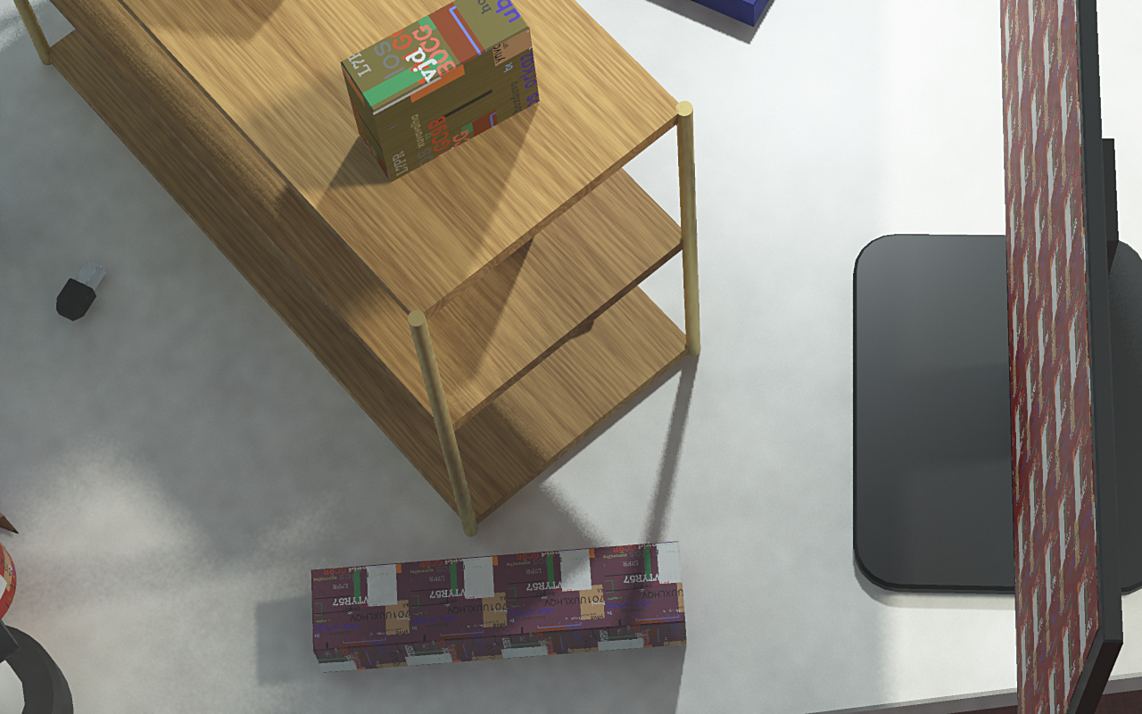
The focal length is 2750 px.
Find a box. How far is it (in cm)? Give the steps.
Location: (498, 607)
Edge pixels: (313, 621), (683, 592)
Apparent size = √((683 - 313)² + (621 - 592)²) = 371 px
Physical size ≈ 20.3 cm
Depth = focal length · physical size / apparent size = 2750 · 20.3 / 371 = 150.5 cm
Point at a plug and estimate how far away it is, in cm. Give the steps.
Location: (79, 292)
Edge pixels: (64, 316), (97, 264)
Apparent size = √((97 - 64)² + (316 - 264)²) = 62 px
Physical size ≈ 3.7 cm
Depth = focal length · physical size / apparent size = 2750 · 3.7 / 62 = 164.1 cm
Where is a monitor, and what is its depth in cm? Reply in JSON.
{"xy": [1057, 382], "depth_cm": 124.2}
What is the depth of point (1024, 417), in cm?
139.3
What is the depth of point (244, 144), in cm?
150.2
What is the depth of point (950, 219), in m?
1.626
